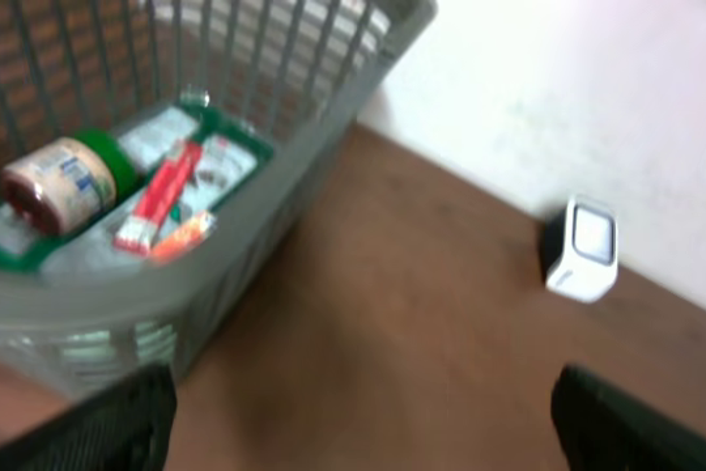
### Relative to where the hand is now, is the jar seen at 67,182 left or right?
Left, that's it.

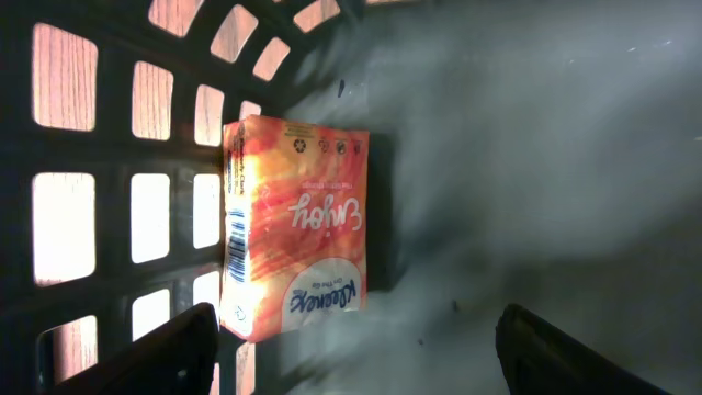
### Relative to where the hand is now, is the barcode seen at 237,259 left or right?
Left, that's it.

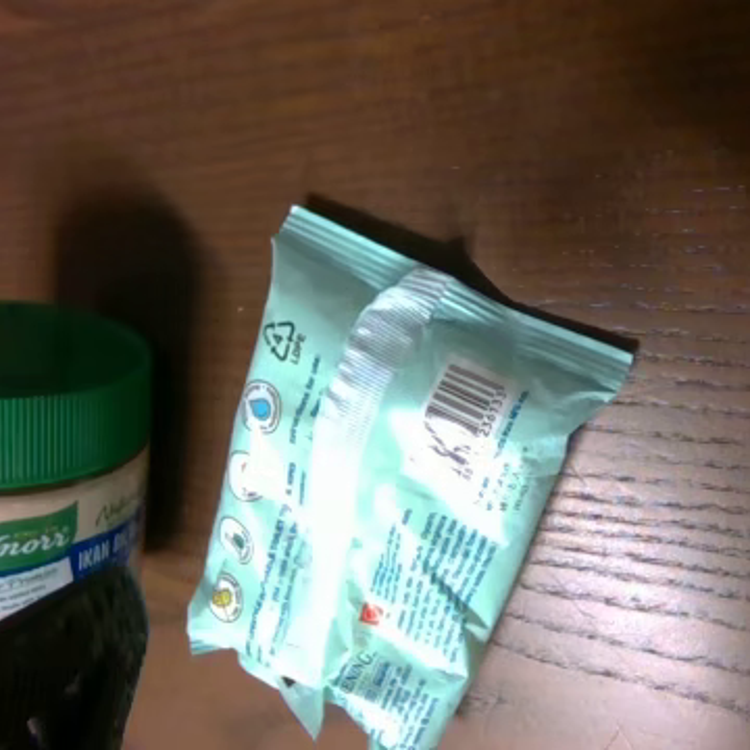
### Relative to where the hand is now, is the pale green tissue packet seen at 421,394 left or right?
Left, that's it.

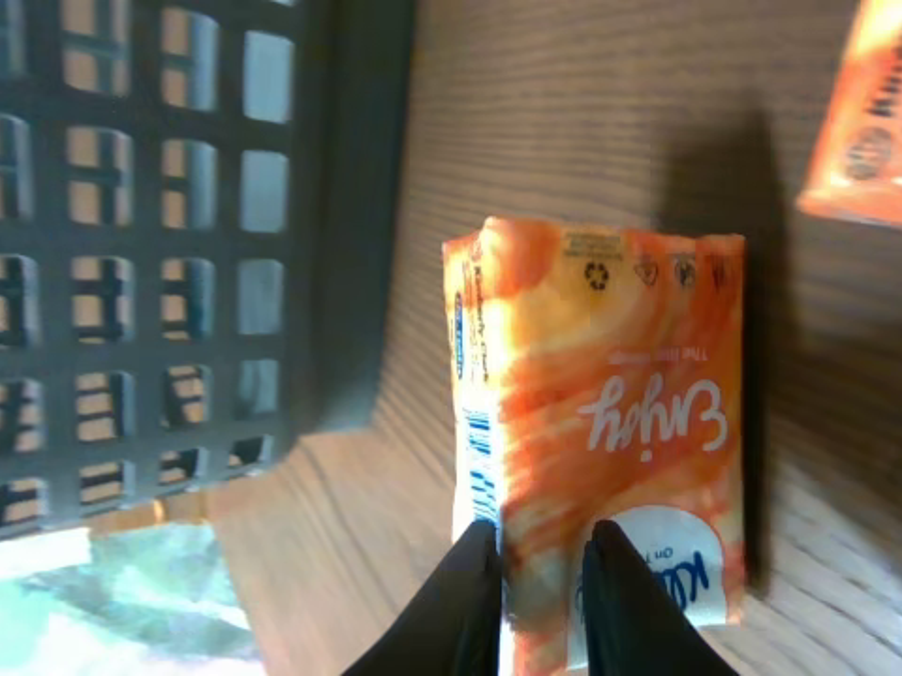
### Relative to where the hand is now, is the orange sachet seen at 594,310 left or right?
Right, that's it.

